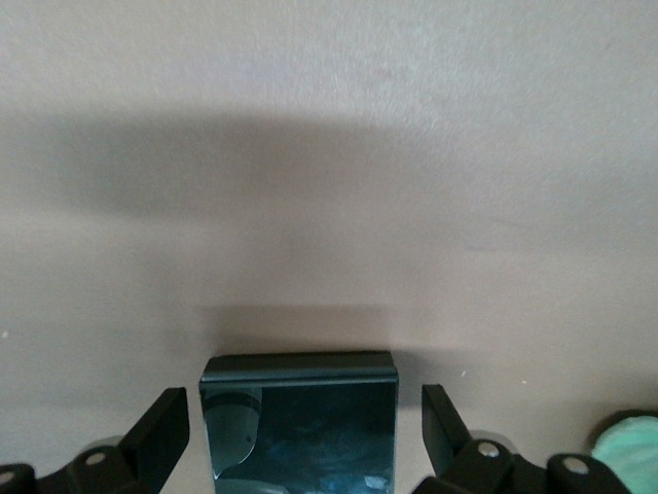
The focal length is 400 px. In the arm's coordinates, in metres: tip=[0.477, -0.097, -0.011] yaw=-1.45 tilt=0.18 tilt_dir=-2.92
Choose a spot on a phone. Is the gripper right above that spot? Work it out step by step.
Phone: pixel (299, 421)
Where the gripper would land: (305, 393)
Offset right in the picture: about -0.001 m
Offset up in the picture: about 0.005 m (measured in the arm's xy plane; from this camera angle, the point appears below the landing spot)
Picture right, in the arm's axes = (cos(yaw), sin(yaw)) = (cos(-1.45), sin(-1.45)) = (0.121, -0.993)
Picture up, in the arm's axes = (-sin(yaw), cos(yaw)) = (0.993, 0.121)
Move = offset right * picture right + offset up * picture up = -0.001 * (0.121, -0.993) + 0.005 * (0.993, 0.121) = (0.005, 0.002) m
Target = tip + move = (0.477, -0.097) + (0.005, 0.002) = (0.482, -0.095) m
Distance to move = sqrt(0.005^2 + 0.002^2) = 0.005 m
Lined up (within 0.02 m)? 0.005 < 0.02, so yes
